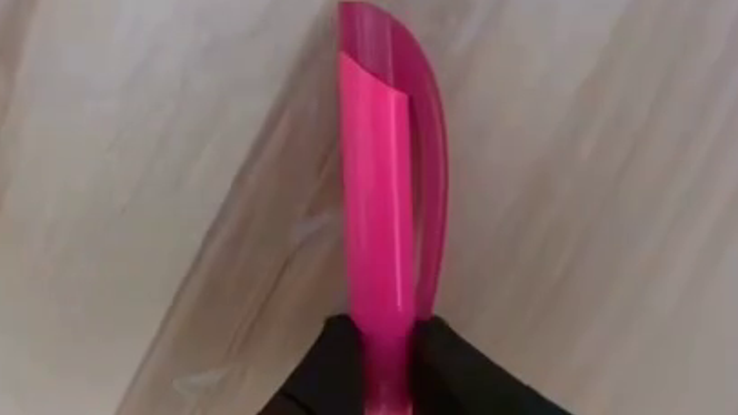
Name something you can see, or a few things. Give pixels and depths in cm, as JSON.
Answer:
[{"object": "pink pen", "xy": [377, 188], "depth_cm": 9.1}]

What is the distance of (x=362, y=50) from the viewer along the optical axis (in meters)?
0.092

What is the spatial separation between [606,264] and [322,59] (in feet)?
0.194

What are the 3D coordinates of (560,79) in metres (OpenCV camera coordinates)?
(0.030, -0.020, 0.098)

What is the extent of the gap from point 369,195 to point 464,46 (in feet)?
0.092

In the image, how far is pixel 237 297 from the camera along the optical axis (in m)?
0.097

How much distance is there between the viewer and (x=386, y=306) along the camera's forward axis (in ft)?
0.311

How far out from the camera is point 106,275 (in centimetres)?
9.4

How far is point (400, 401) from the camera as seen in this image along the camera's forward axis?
97 millimetres

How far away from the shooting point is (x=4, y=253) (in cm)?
9.3

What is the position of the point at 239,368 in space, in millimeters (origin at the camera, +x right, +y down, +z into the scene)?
(-23, 28, 99)

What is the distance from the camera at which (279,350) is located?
10.0 centimetres

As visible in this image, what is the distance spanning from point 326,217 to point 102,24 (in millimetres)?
46

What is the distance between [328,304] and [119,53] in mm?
53

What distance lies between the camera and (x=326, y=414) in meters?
0.068
